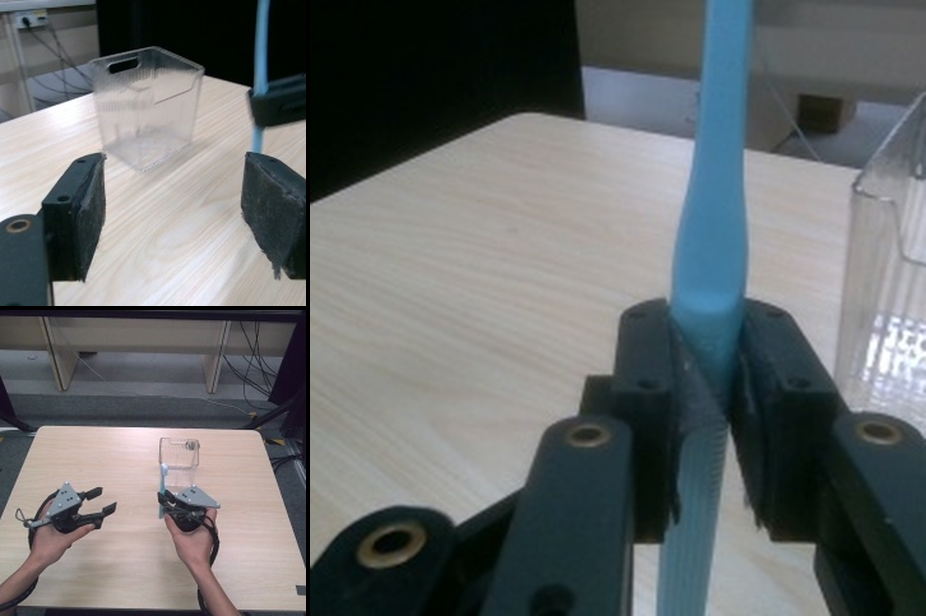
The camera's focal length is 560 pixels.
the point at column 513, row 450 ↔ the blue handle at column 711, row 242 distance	19 centimetres
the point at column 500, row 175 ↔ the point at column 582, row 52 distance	151 centimetres
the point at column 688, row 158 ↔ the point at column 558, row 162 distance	11 centimetres
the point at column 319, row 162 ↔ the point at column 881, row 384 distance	118 centimetres
